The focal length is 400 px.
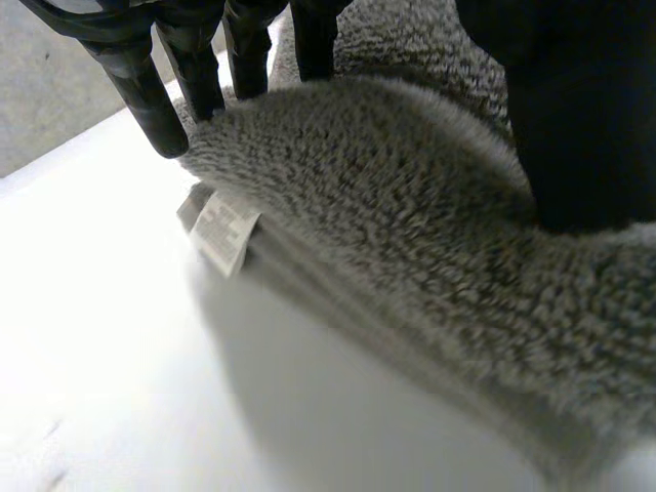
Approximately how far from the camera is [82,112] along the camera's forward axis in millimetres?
573

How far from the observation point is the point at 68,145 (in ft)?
1.881

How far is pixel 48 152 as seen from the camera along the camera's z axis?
57.2 centimetres

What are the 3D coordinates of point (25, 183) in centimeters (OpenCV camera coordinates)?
(-40.4, -8.7, 53.0)

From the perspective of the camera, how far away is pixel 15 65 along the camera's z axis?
52.1 cm

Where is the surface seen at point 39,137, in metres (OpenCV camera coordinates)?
(-0.406, -0.157, 0.559)

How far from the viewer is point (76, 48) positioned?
1.792 ft

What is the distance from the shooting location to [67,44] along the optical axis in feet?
1.771

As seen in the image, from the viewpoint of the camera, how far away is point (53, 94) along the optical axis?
1.806ft

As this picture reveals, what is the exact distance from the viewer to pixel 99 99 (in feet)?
1.898

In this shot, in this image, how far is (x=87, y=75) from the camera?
0.561 m

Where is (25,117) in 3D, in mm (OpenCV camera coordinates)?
(-414, -180, 544)
